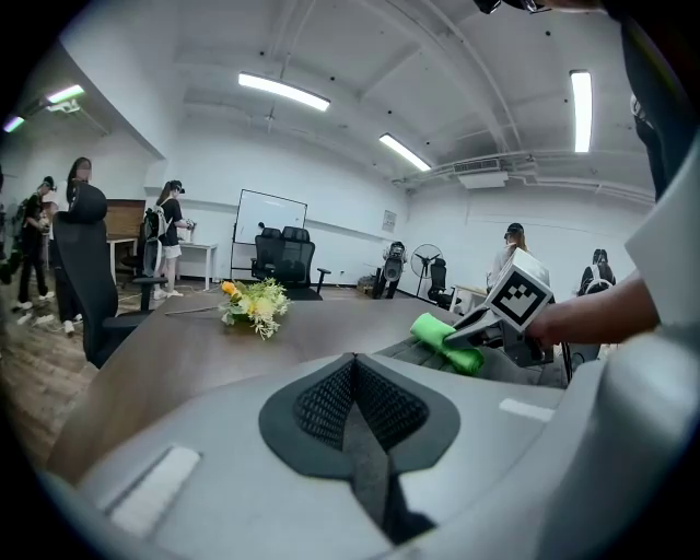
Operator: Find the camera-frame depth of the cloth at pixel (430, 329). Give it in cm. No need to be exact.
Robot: 28 cm
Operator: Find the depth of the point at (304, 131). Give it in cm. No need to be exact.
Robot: 236 cm
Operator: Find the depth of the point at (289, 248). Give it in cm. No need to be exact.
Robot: 182 cm
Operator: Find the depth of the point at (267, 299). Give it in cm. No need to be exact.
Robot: 40 cm
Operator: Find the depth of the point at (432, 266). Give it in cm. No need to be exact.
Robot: 308 cm
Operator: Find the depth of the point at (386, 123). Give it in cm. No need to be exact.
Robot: 219 cm
